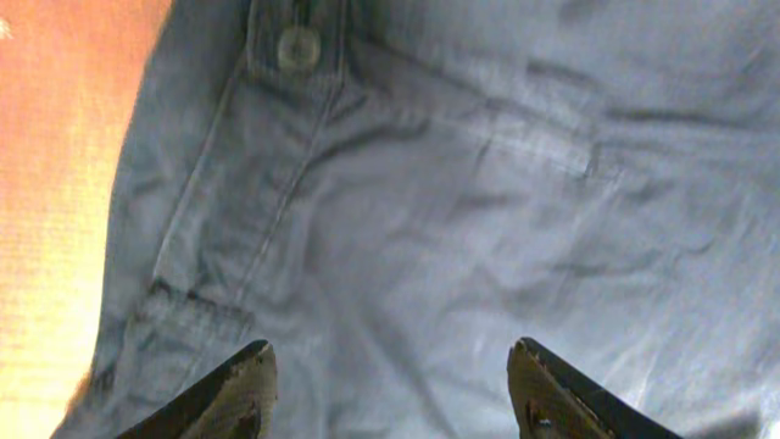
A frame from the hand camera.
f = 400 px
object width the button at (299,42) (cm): 1.7
